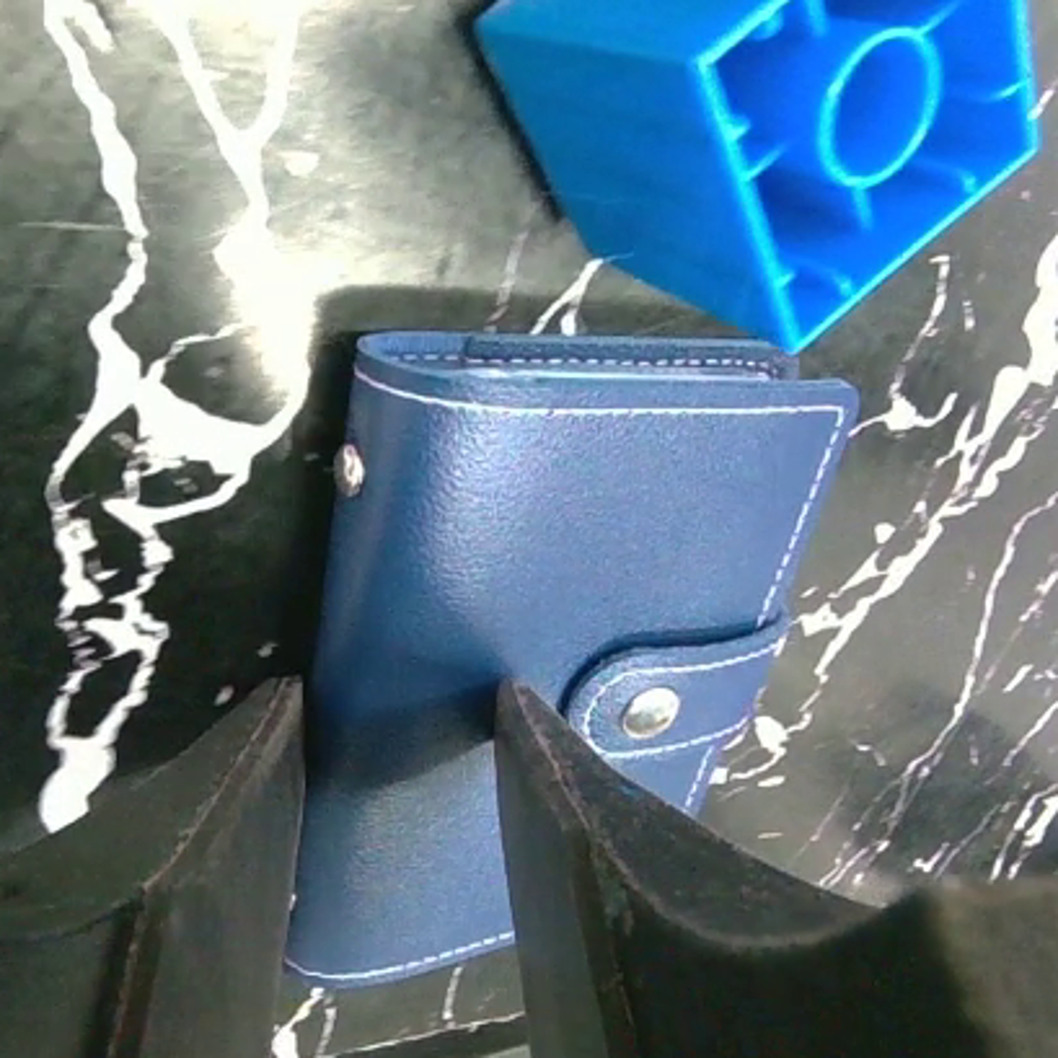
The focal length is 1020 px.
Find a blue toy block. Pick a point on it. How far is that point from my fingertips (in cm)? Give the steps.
Where the fingertips would meet: pixel (395, 706), depth ≈ 14.9 cm
Blue toy block: pixel (756, 128), depth ≈ 9.5 cm
Ahead = object depth - fingertip depth = 9.5 - 14.9 = -5.4 cm
Right of the fingertips ≈ 3.5 cm
Down from the fingertips ≈ -6.1 cm
Distance = √(ahead² + right² + down²) = √((-5.4)² + 3.5² + (-6.1)²) = 8.9 cm
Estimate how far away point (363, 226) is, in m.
0.119
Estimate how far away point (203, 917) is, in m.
0.078
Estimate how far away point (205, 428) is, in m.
0.123
